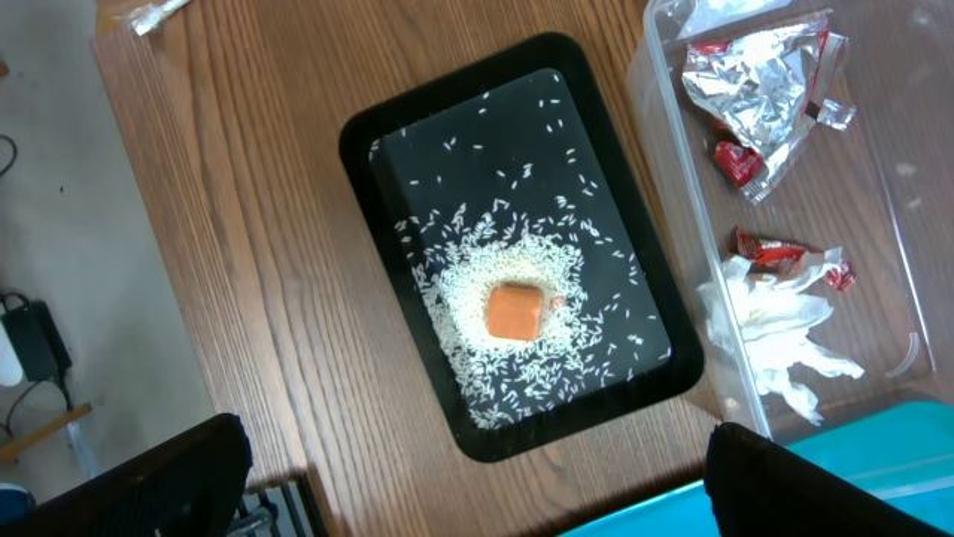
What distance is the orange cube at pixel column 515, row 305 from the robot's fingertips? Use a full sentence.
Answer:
The Euclidean distance from the gripper fingertips to the orange cube at pixel column 515, row 305 is 26.2 cm.
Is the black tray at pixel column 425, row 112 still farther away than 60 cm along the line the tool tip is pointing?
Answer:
no
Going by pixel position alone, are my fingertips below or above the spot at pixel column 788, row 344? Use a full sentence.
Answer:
The fingertips appear below the spot at pixel column 788, row 344 in the image.
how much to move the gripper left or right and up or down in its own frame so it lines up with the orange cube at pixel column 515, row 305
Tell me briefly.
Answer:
Move 2.7 cm to the right and 10.7 cm down.
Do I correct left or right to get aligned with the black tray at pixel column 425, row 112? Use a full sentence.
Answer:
Compared with the jaws, the black tray at pixel column 425, row 112 is off to the left.
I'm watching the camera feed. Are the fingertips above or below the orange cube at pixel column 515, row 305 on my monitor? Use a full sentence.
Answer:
In the picture, the fingertips are below the orange cube at pixel column 515, row 305.
